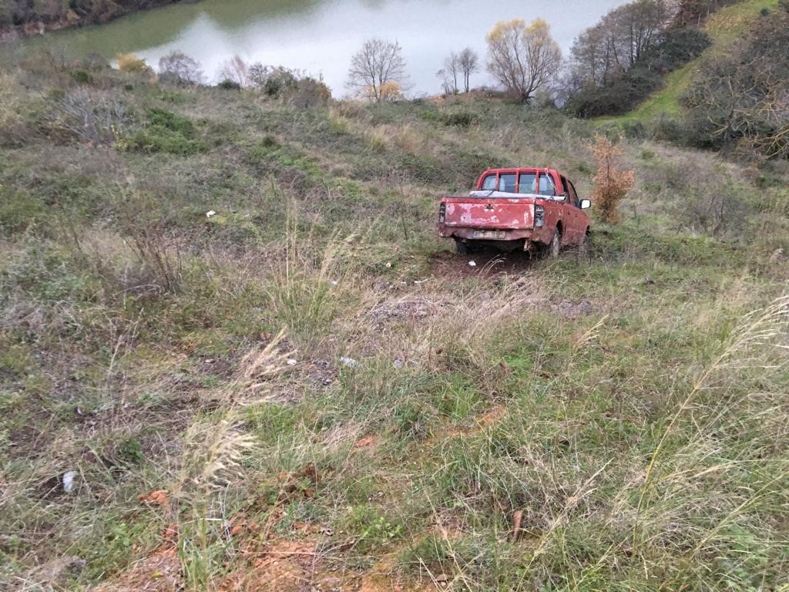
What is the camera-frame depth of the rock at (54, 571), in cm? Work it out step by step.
Opposite edges: (23, 588), (85, 560)
Actual span across the line of sight ≈ 27.9 cm
Span in pixels = √((85 − 23)² + (588 − 560)²) = 68 px
Focal length ≈ 480 px
Depth = focal length × actual span ÷ span in pixels = 480 × 27.9 ÷ 68 = 196.9 cm
